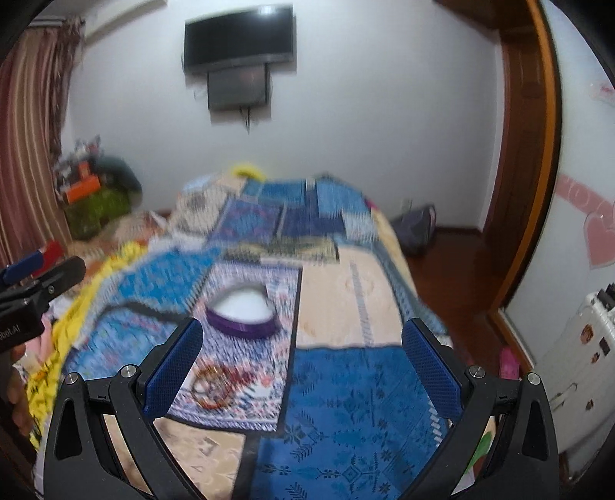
what is distance of the patchwork bedspread at pixel x=346, y=389 to the camera
Answer:
Roughly 9 in
Tell which is farther away: the surface at x=374, y=309 or the surface at x=140, y=396.
Answer:
The surface at x=374, y=309
What's the front-to-back distance from the surface at x=183, y=415 to the surface at x=176, y=155, relative to the camera?
Answer:
Roughly 51 in
depth from camera for the surface at x=489, y=159
Answer:
Roughly 57 in
Judging from the image, how far is the surface at x=279, y=222 from the patchwork bedspread at pixel x=346, y=389?
Answer:
Roughly 24 in
What distance is the surface at x=463, y=174 from the camera at?
Answer:
Roughly 61 in
need distance the surface at x=463, y=174 to the surface at x=176, y=155
Answer:
Roughly 89 in
